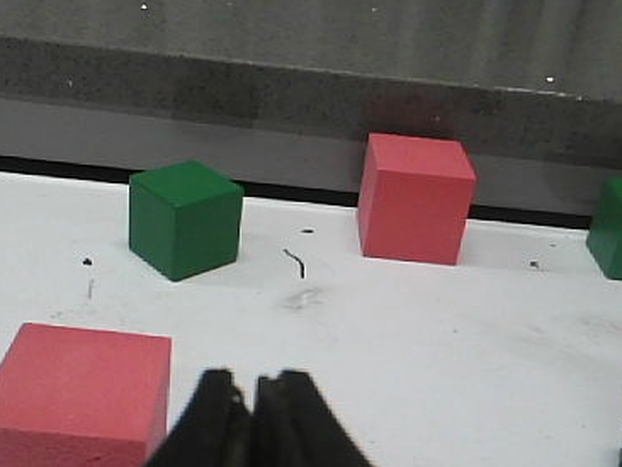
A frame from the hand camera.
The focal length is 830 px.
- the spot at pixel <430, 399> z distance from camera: 40.8 centimetres
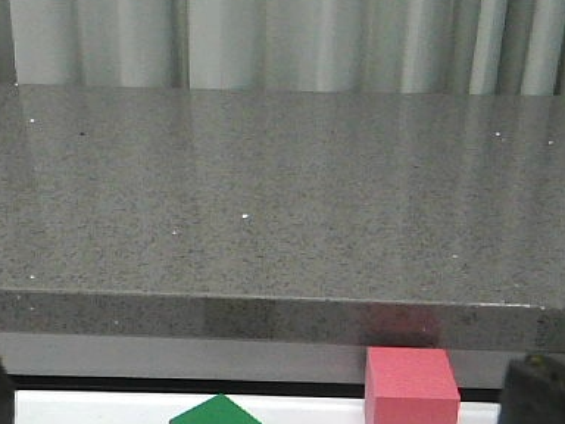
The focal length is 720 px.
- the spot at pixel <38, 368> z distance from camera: 59.8 centimetres
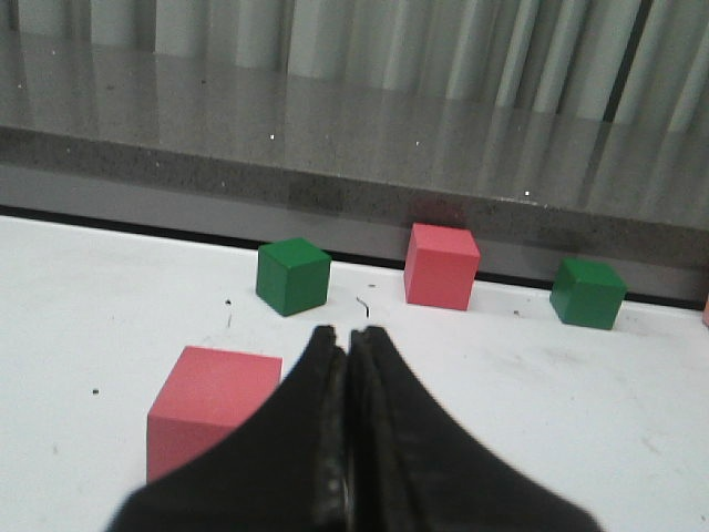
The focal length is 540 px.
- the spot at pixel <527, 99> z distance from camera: 117.7 centimetres
